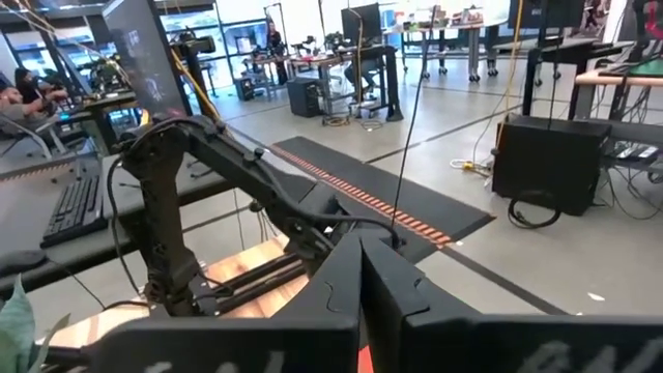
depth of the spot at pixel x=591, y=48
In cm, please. Around 245.9cm
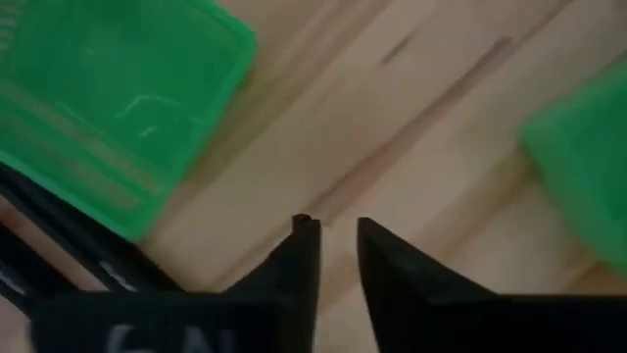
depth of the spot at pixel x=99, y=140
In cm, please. Around 19.5cm
